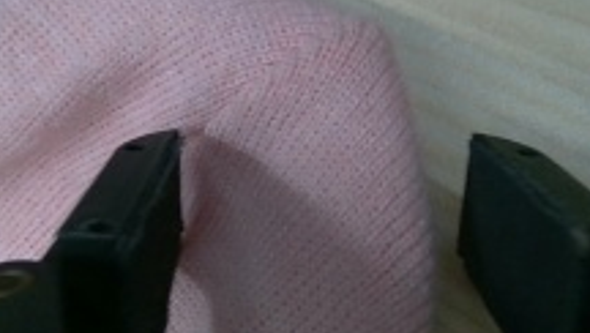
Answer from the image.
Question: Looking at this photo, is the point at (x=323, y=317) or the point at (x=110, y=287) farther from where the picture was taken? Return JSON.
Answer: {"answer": "point at (x=323, y=317)"}

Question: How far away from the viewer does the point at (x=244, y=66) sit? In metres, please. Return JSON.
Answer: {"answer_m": 0.097}

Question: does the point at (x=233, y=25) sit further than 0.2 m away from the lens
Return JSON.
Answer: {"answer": false}

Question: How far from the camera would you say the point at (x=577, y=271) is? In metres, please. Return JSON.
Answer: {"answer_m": 0.071}

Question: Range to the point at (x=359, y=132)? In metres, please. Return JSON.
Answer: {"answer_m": 0.095}

